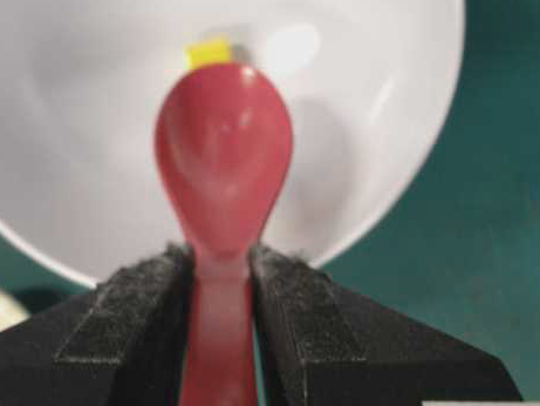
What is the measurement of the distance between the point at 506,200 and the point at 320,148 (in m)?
0.070

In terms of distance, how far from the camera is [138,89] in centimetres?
27.4

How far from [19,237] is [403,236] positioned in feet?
0.441

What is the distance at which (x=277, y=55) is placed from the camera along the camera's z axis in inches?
10.68

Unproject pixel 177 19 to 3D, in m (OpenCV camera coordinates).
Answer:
(-0.033, -0.065, 0.272)

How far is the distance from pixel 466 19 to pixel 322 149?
0.225ft

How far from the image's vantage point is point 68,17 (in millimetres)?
265

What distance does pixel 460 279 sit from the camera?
27.8cm

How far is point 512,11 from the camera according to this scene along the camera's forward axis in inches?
10.66

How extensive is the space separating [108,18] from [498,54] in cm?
13.8

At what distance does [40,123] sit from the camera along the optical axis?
0.851 ft

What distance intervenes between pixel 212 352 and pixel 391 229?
0.479ft

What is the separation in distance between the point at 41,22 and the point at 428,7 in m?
0.127

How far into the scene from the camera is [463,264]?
10.95 inches

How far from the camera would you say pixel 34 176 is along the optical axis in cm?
24.8

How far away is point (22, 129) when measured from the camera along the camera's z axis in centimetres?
25.1

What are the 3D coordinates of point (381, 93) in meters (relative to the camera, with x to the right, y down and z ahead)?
(0.037, -0.036, 0.254)

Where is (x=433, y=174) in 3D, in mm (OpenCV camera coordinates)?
(59, -10, 276)
